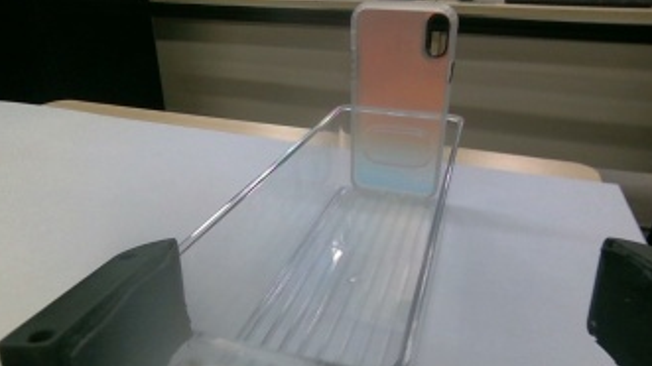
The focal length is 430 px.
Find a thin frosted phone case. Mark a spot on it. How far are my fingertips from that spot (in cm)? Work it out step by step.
Where the fingertips would meet: pixel (381, 250), depth ≈ 11.2 cm
Thin frosted phone case: pixel (402, 30), depth ≈ 29.5 cm
Forward = object depth − fingertip depth = 29.5 − 11.2 = 18.3 cm
Right of the fingertips ≈ 2.9 cm
Down from the fingertips ≈ -14.2 cm
Total distance = √(forward² + right² + down²) = √(18.3² + 2.9² + (-14.2)²) = 23.3 cm
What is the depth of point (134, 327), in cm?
7.1
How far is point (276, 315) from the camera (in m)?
0.243
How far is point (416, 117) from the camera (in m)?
0.327
